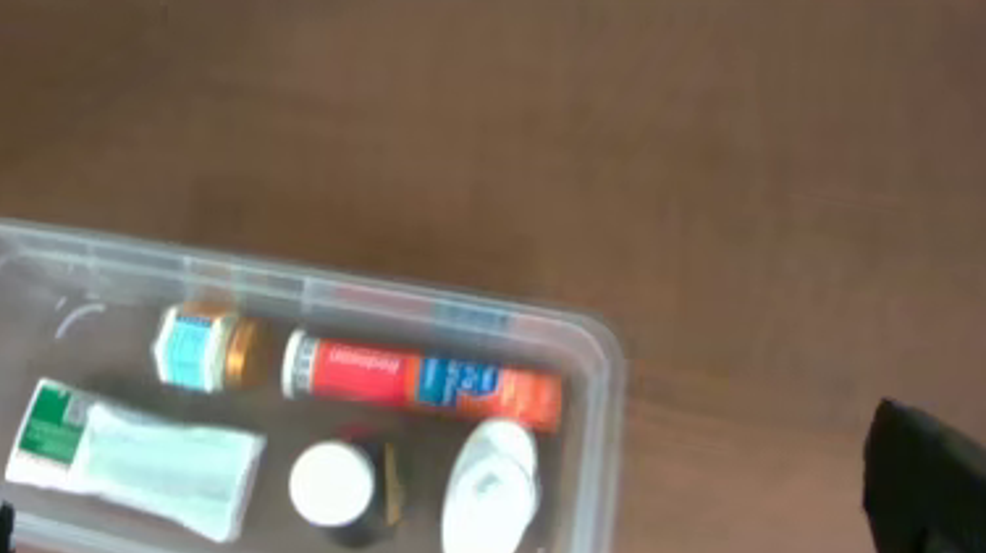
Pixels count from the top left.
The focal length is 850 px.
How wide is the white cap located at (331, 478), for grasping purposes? 3.4 cm
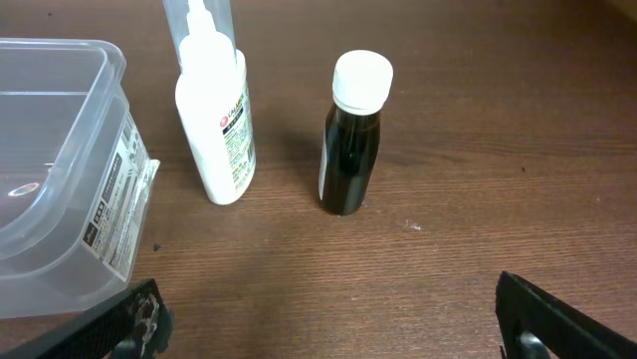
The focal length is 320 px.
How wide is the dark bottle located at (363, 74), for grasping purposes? 3.2 cm
